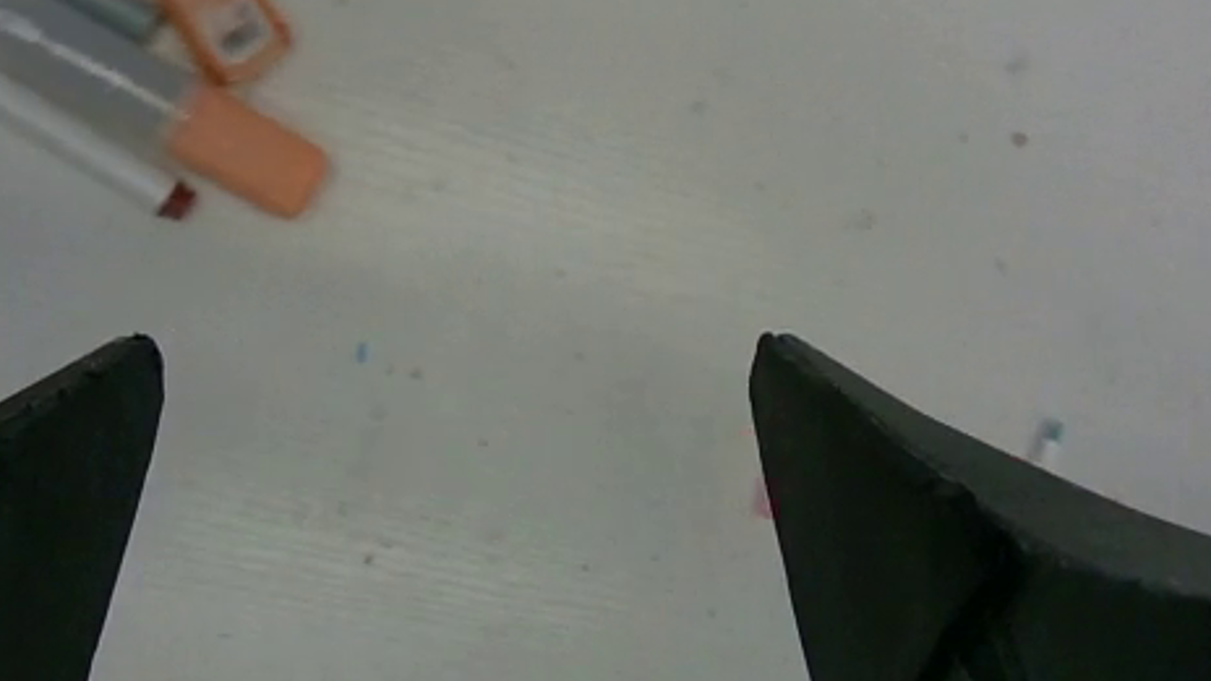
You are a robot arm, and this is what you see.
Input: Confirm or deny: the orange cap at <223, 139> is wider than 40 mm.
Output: No.
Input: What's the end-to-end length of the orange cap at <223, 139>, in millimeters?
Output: It's 42 mm long.
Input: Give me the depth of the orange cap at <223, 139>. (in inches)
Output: Around 11.1 in.
